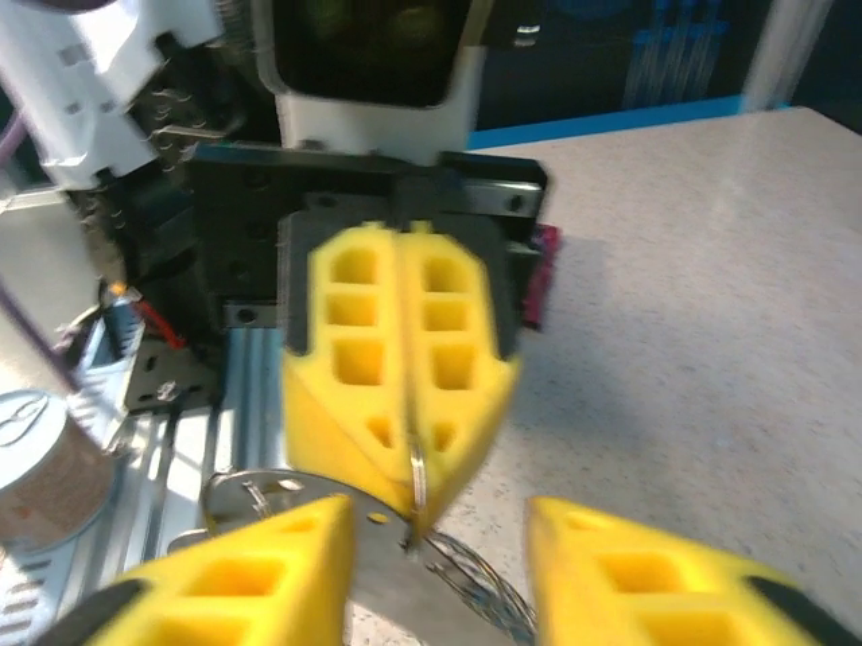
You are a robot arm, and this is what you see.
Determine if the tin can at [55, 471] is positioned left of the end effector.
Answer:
yes
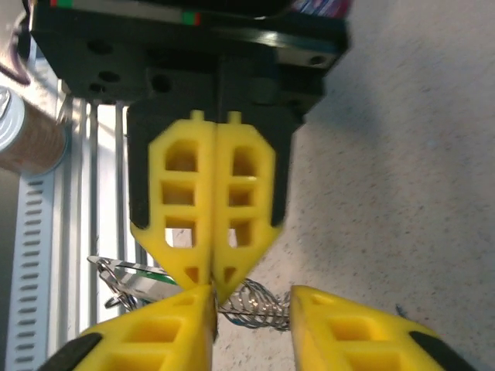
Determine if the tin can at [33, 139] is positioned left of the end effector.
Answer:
yes
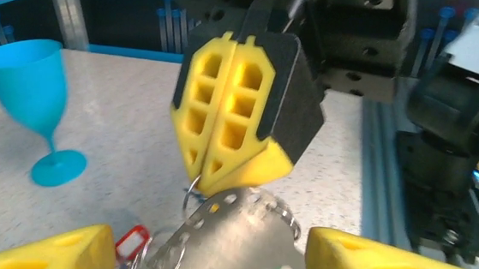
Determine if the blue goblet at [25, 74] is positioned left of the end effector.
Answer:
yes
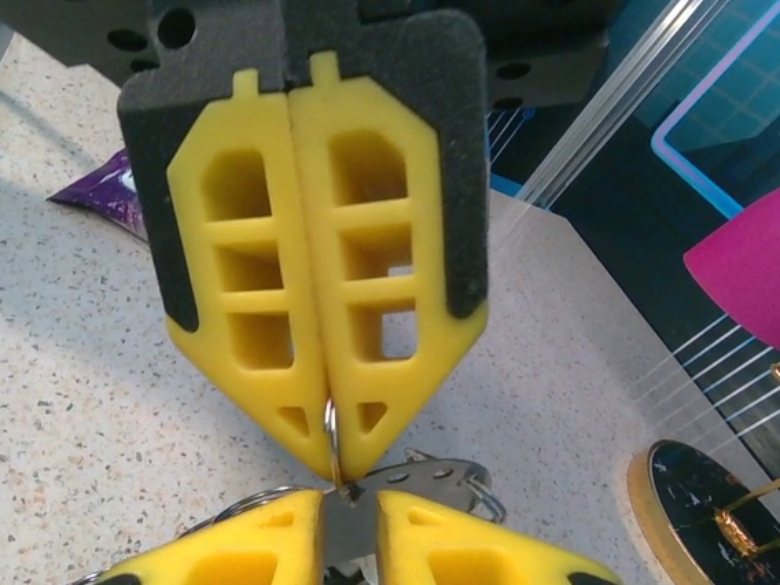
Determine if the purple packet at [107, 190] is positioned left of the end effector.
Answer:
yes
